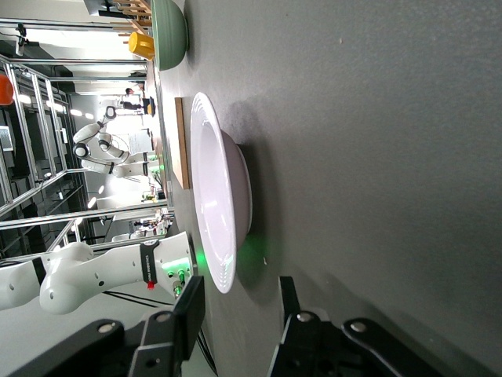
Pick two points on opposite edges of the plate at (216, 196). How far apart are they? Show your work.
Real span ≈ 15.6 cm
Edges: (212, 104), (232, 282)
Span in the image = √((232 − 212)² + (282 − 104)²) = 179 px
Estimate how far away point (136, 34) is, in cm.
96.1
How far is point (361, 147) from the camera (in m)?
0.14
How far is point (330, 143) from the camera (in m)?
0.17
